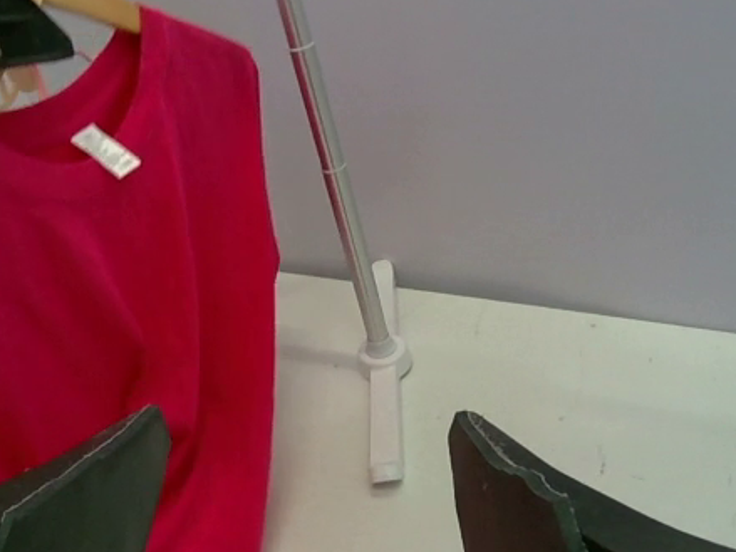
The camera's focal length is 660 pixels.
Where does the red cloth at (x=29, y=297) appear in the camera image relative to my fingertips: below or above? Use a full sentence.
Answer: In the camera image, the red cloth at (x=29, y=297) is above the fingertips.
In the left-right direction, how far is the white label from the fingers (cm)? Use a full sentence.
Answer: The sideways correction needed to align the end effector with the white label is 15.3 centimeters left.
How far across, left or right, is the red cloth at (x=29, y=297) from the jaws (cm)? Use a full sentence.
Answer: For the fingers to line up with the red cloth, the hand should shift 17.6 centimeters left.
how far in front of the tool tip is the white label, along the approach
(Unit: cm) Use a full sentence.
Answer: Measured along the approach axis, the fingertips are short of the white label by 29.5 centimeters.
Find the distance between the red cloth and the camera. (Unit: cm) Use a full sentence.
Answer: From the lens, the red cloth is about 38.7 centimeters away.
